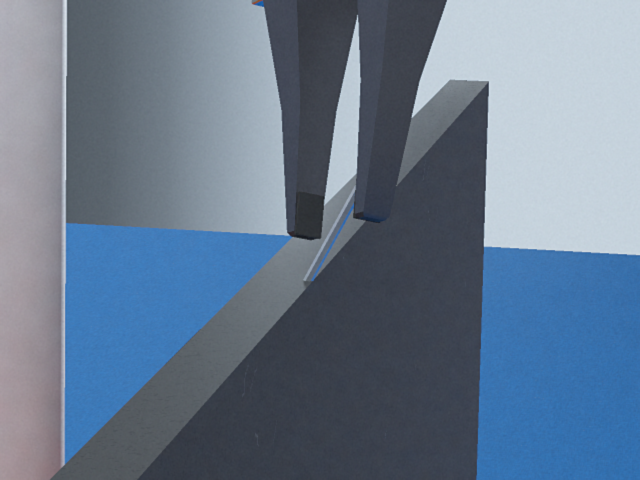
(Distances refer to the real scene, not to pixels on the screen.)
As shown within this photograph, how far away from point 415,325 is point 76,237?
4.650 m

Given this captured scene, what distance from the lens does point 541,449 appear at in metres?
4.030

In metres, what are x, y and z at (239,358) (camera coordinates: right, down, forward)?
(-0.023, 0.033, 0.688)

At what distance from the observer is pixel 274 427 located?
0.737 meters

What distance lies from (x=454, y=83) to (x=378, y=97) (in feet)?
1.595

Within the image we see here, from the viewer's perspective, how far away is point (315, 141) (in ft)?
2.621

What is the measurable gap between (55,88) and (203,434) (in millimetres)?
451

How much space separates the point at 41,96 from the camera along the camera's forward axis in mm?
1063

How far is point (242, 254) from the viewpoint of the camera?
215.98 inches

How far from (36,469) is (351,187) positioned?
0.243 metres

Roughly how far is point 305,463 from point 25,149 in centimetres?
32.2

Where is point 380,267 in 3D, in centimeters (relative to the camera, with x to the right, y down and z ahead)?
(2.3, 1.0, 92.4)

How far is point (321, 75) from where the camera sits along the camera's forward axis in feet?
2.636

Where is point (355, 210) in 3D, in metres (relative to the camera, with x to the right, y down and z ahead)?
(0.011, -0.009, 0.756)

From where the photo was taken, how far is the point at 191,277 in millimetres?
5247

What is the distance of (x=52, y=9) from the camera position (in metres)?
1.059

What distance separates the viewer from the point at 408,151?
1.032 metres

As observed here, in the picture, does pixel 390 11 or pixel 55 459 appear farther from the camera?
pixel 55 459

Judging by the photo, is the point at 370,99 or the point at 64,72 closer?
the point at 370,99

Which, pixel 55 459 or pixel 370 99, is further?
pixel 55 459
